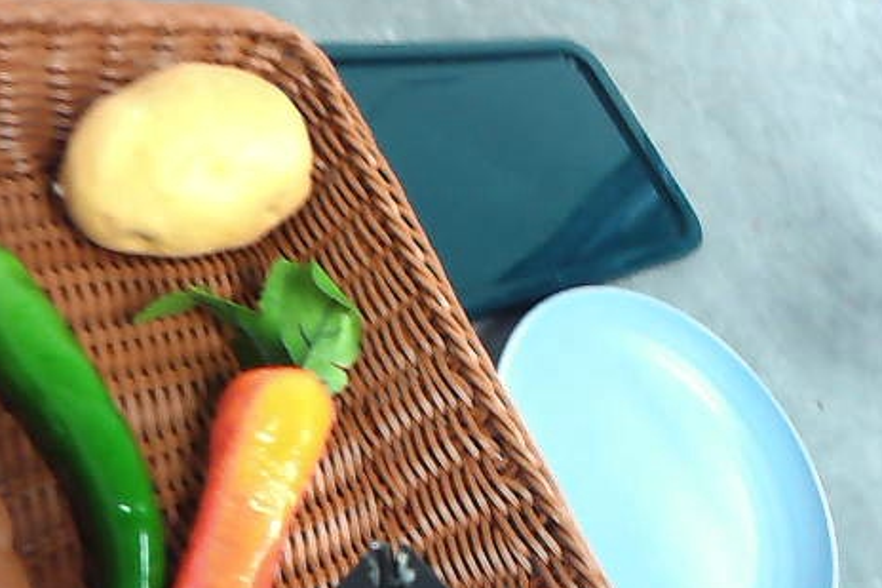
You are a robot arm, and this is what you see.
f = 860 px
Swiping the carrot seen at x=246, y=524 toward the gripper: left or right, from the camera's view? right
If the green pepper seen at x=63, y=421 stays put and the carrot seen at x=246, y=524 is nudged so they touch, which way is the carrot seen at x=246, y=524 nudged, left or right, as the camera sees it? left
